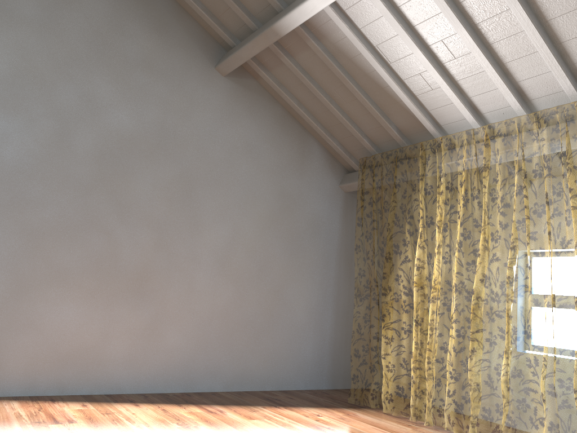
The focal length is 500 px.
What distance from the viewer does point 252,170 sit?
5359 millimetres

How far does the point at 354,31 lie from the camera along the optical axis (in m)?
4.23

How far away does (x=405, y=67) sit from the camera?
4355mm

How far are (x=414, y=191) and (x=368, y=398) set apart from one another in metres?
6.18

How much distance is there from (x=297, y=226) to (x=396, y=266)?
403 inches

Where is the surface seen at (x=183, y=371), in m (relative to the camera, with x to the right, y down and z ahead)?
(-0.99, 1.47, 4.73)

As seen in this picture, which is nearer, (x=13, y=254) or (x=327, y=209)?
(x=13, y=254)

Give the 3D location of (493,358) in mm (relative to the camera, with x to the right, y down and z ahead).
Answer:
(4979, 3435, 12113)

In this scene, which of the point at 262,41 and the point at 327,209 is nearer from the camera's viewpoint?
the point at 262,41

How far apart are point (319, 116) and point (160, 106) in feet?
5.65

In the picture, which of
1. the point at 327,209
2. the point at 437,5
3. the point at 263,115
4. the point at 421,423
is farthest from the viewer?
the point at 327,209

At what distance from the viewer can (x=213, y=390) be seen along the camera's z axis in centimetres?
488

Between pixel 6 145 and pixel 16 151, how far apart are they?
0.08 meters

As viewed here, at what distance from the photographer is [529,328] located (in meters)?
10.3

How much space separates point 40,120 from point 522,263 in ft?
36.9

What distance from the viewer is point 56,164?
4245mm

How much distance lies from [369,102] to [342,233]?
5.71 ft

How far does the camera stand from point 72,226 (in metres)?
4.27

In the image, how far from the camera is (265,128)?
5499mm

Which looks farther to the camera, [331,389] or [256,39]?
[331,389]

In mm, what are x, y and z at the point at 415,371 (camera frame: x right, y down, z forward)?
(5484, 6676, 21568)

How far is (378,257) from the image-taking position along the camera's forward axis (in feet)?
47.6

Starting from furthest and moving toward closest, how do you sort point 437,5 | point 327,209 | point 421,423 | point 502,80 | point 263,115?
point 327,209
point 263,115
point 421,423
point 502,80
point 437,5
